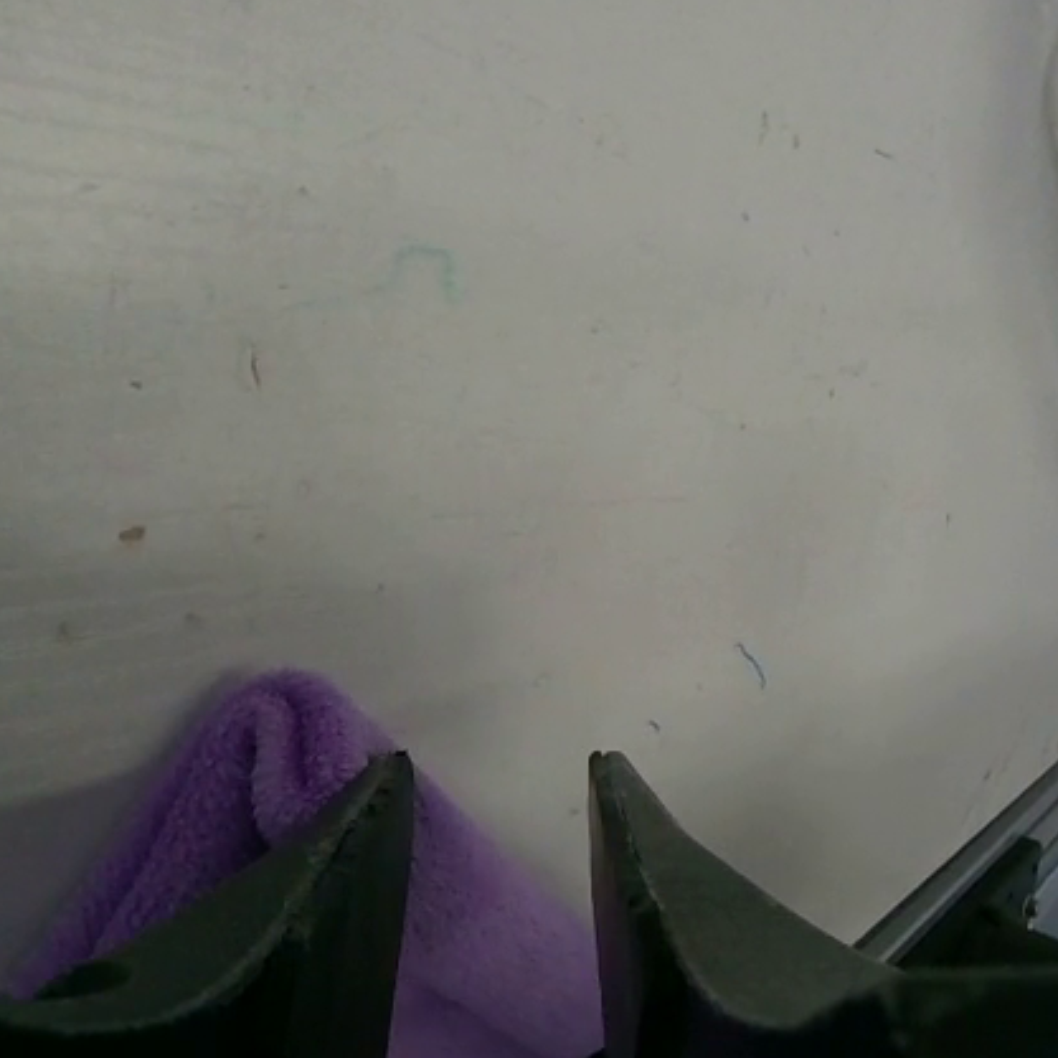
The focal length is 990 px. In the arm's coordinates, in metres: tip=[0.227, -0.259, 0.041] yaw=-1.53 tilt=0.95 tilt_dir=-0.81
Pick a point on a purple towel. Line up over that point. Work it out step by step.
Purple towel: pixel (498, 1023)
Where the gripper would land: (360, 704)
Gap right in the image ≈ 0.017 m
Gap up in the image ≈ -0.067 m
Image right, in the arm's axes = (cos(yaw), sin(yaw)) = (cos(-1.53), sin(-1.53)) = (0.041, -0.999)
Image up, in the arm's axes = (-sin(yaw), cos(yaw)) = (0.999, 0.041)
Move = gap right * image right + gap up * image up = 0.017 * (0.041, -0.999) + (-0.067) * (0.999, 0.041) = (-0.066, -0.020) m
New position = tip + move = (0.227, -0.259) + (-0.066, -0.020) = (0.161, -0.279) m
Distance to move = sqrt((-0.066)^2 + (-0.020)^2) = 0.069 m
Lined up before moving (within 0.02 m)? 0.069 >= 0.02, so no
